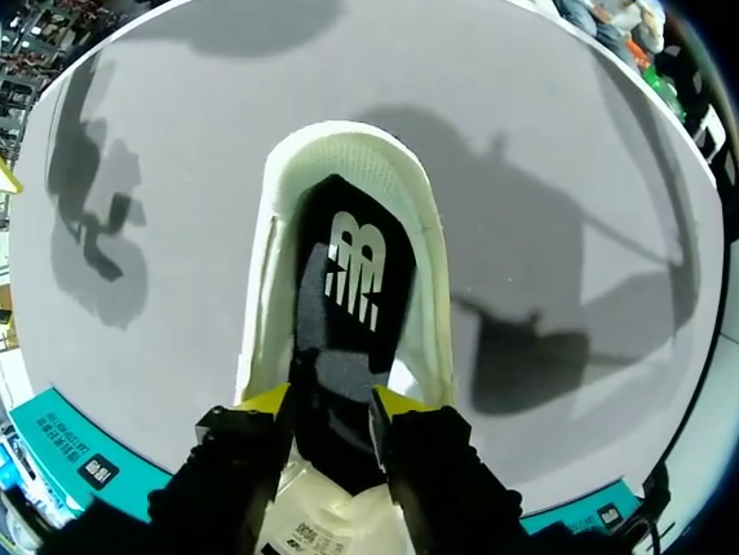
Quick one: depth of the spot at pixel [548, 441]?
Its depth is about 0.204 m.

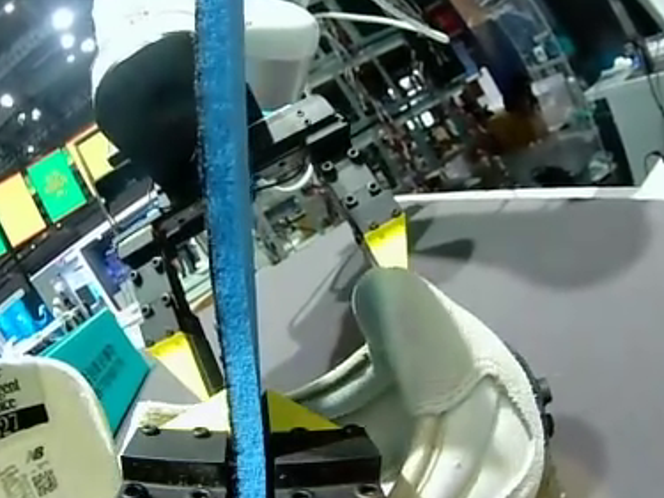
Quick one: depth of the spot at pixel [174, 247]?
Its depth is about 0.182 m.

